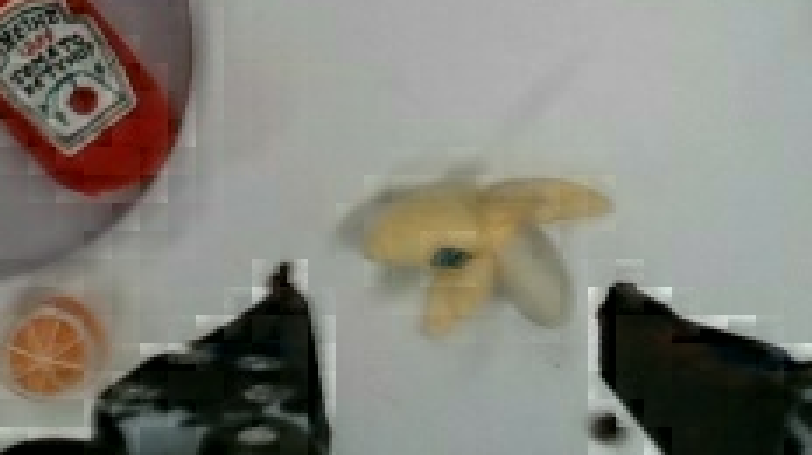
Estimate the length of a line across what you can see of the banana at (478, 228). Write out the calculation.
Actual size ≈ 6.9 cm
Opposite edges: (473, 172), (485, 301)
Size in pixels = sqrt((485 - 473)^2 + (301 - 172)^2) = 130 px
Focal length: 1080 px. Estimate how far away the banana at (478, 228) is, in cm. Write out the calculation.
Depth = focal length * actual size / size in pixels = 1080 * 6.9 / 130 = 57.3 cm
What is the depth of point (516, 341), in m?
0.577
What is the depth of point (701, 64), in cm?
58.3
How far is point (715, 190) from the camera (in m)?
0.581
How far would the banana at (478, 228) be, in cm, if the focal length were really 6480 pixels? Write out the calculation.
Depth = focal length * actual size / size in pixels = 6480 * 6.9 / 130 = 343.9 cm
